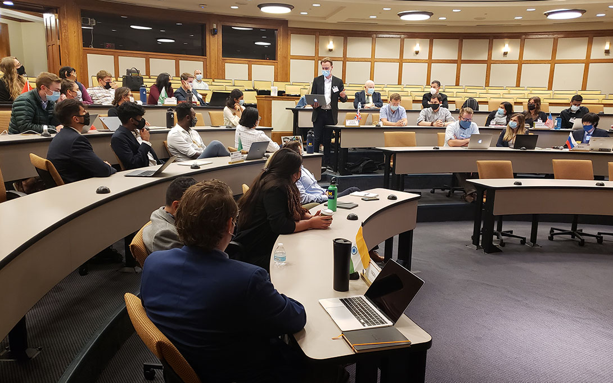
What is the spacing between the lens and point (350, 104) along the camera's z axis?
9805 millimetres

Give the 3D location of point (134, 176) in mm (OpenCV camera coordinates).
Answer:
(-1301, -115, 3328)

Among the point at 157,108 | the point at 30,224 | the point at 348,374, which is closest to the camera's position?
the point at 348,374

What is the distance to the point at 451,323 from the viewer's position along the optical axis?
9.50 feet

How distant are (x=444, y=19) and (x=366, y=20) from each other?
89.1 inches

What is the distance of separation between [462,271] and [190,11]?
11.5 meters

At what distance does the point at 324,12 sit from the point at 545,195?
9.37 m

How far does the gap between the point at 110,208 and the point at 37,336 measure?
2.55 ft

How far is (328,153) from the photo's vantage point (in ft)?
23.3

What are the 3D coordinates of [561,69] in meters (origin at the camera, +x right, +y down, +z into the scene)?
(7.95, -3.81, 13.76)

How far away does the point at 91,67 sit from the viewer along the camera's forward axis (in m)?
12.0

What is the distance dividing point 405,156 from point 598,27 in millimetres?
11427

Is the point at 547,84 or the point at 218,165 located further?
the point at 547,84

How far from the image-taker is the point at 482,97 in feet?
42.0

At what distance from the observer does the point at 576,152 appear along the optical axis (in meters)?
5.73

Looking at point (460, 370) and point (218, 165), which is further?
point (218, 165)

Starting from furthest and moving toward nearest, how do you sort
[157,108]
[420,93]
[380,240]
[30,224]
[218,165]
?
[420,93] > [157,108] > [218,165] > [380,240] > [30,224]

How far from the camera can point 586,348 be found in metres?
2.63

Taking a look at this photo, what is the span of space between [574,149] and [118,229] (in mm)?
5584

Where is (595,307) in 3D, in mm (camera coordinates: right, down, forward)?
(2104, 844, 3213)

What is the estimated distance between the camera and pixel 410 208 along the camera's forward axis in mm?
3559

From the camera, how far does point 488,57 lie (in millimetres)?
14234

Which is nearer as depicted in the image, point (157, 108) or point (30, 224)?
point (30, 224)
